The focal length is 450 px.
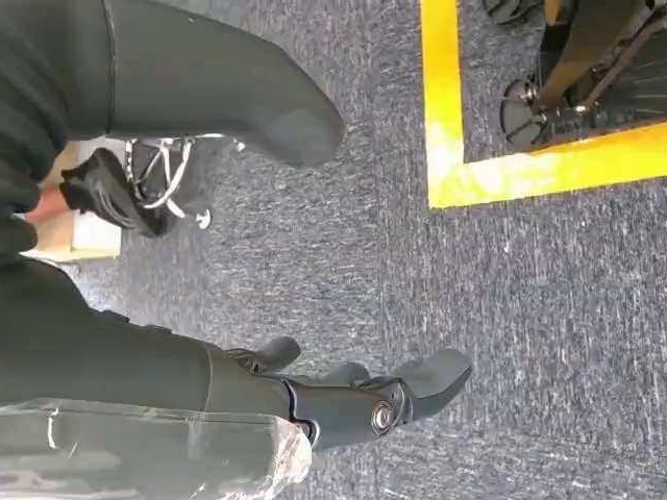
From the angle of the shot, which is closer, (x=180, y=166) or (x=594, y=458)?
(x=594, y=458)

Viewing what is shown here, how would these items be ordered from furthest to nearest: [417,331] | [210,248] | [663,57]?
[210,248], [417,331], [663,57]

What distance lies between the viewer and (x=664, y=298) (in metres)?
0.46

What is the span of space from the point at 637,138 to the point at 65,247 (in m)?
1.48

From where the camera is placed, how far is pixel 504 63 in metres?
0.58

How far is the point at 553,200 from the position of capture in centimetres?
53.9

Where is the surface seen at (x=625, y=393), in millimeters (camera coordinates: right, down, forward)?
(325, 159, 485)

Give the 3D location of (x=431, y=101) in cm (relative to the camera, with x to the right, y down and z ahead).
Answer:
(14.4, -21.7, 65.4)

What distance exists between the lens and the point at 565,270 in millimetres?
528

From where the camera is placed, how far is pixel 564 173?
53.3cm

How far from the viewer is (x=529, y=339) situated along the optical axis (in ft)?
1.82

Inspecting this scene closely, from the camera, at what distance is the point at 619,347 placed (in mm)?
491

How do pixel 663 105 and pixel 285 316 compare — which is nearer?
pixel 663 105

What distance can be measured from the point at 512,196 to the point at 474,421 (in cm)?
30.4

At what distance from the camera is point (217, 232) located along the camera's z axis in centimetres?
96.8

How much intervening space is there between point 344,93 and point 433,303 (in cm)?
38.4

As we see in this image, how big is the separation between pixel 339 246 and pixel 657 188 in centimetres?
44.8

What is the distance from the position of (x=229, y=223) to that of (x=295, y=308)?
0.25 m

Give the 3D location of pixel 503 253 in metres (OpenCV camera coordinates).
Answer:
(0.221, 0.005, 0.578)

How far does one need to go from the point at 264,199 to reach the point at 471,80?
17.24 inches

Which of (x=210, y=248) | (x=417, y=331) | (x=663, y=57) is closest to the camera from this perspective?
(x=663, y=57)

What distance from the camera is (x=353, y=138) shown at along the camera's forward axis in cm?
74.9

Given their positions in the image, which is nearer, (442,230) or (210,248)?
(442,230)
